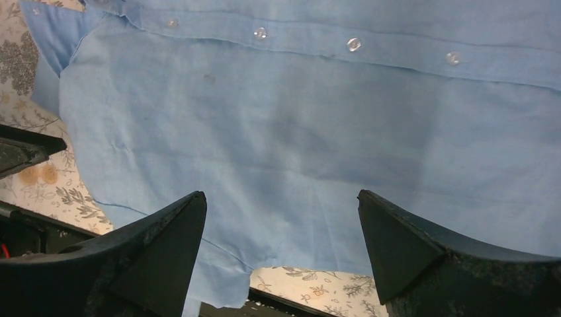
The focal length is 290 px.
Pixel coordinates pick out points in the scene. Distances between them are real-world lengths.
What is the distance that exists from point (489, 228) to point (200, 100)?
30.7cm

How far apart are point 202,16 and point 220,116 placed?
0.107 metres

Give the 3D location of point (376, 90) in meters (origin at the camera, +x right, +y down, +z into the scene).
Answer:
(0.086, -0.067, 0.266)

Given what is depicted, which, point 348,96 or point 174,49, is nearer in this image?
point 348,96

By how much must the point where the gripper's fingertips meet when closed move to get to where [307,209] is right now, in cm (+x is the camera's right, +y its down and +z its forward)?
(2.5, 3.0, 14.5)

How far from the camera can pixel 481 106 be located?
24.5 cm

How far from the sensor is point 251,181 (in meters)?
0.307

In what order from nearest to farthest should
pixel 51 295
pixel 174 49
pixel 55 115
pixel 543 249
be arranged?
pixel 51 295 < pixel 543 249 < pixel 174 49 < pixel 55 115

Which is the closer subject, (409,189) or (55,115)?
(409,189)

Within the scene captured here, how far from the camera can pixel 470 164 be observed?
0.826 feet

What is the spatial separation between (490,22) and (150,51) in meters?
0.323

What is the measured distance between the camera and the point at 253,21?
0.949 ft

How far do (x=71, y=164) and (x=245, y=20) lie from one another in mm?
294

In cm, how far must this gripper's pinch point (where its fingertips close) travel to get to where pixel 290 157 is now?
14.6

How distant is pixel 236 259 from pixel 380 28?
0.906 ft

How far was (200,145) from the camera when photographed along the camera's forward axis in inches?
12.36

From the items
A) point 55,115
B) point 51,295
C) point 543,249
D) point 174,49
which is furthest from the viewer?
point 55,115

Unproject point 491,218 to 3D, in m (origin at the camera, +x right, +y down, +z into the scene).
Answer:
(0.185, 0.050, 0.252)

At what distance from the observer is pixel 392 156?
0.268 metres

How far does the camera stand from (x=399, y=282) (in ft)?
0.318

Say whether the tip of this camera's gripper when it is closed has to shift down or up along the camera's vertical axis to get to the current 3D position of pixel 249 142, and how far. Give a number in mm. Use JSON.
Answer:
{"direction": "up", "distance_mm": 38}

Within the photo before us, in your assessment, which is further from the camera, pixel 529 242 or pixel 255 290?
pixel 255 290

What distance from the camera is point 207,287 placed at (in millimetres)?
318

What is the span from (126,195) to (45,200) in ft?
0.557

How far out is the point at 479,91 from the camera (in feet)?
0.802

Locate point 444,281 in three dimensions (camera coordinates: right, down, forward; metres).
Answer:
(0.040, 0.030, 0.070)

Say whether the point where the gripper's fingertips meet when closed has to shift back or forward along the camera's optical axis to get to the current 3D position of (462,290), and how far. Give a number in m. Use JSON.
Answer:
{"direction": "back", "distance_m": 0.086}
